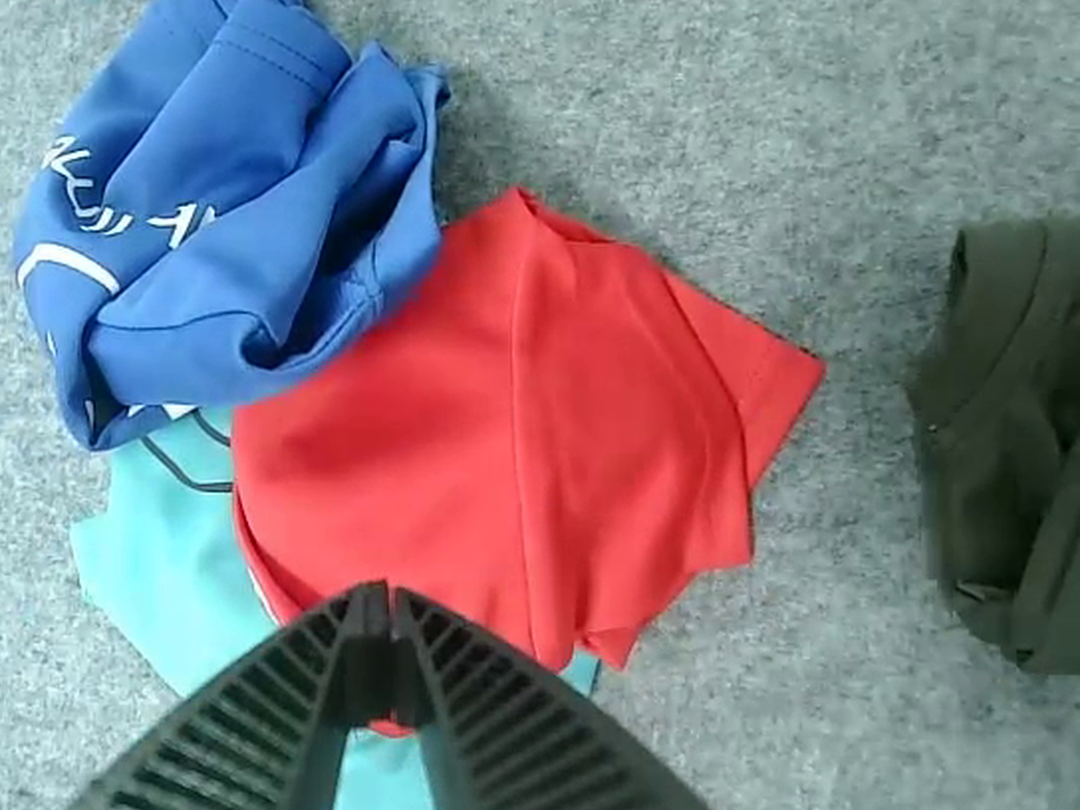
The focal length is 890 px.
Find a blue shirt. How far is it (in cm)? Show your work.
Position in the image: (209, 116)
Edges: (69, 428), (349, 55)
Apparent span = √((349 - 69)² + (428 - 55)²) = 466 px
True span ≈ 14.4 cm
Distance from the camera = focal length × true span / apparent span = 890 × 14.4 / 466 = 27.5 cm
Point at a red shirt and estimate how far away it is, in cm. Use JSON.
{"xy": [539, 447], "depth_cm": 23.2}
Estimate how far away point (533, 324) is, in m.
0.246
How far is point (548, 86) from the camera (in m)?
0.300
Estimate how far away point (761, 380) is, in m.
0.271
